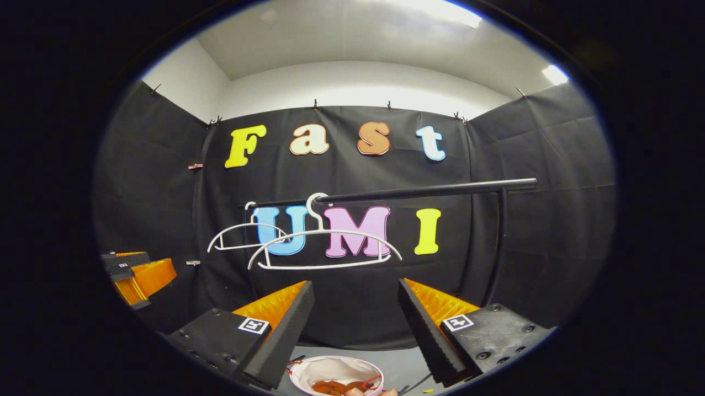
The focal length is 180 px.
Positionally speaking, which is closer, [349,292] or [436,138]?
[349,292]

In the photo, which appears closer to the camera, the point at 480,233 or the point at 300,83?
the point at 480,233

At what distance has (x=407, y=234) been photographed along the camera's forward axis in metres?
0.918

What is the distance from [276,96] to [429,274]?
1808 millimetres

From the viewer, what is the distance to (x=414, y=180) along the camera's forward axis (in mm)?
992

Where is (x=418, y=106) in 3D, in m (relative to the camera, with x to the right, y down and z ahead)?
(0.541, -0.857, 1.201)

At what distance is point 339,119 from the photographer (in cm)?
104.4

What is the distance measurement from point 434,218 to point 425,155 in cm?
45.1

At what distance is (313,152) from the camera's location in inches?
38.30

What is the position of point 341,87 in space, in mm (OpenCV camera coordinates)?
(-92, -1024, 1183)

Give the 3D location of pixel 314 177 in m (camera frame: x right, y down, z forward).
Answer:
(-0.209, -0.126, 0.948)

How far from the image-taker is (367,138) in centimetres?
102.0

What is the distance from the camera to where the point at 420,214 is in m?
0.944

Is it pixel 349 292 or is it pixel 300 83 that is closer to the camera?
pixel 349 292

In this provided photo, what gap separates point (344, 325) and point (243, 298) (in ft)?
2.266

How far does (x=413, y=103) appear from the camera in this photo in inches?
47.49

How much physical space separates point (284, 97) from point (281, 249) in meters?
1.236

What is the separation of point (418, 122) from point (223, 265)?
1706 mm

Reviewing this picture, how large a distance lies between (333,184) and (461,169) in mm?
862

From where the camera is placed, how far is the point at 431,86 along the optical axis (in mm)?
1353

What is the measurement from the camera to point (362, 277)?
2.800 feet
